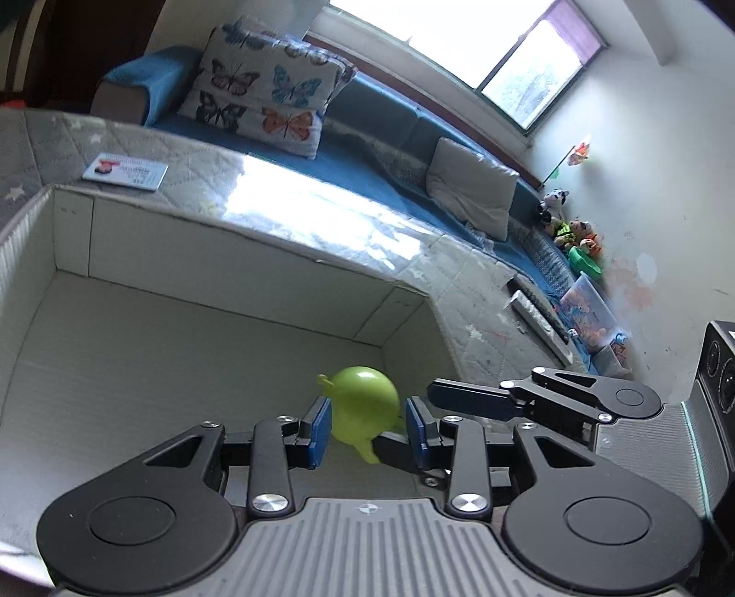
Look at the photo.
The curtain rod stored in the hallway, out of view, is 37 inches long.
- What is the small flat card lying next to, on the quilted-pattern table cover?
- The open box
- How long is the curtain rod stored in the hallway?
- The curtain rod is 37 inches long.
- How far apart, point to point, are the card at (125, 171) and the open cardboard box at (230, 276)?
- 0.198 m
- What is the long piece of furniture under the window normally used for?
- Sitting on
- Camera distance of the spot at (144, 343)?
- 0.175 m
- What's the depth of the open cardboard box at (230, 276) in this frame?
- 0.204 m
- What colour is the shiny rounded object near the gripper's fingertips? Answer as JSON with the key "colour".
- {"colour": "green"}
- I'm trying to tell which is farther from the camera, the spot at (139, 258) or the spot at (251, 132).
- the spot at (251, 132)
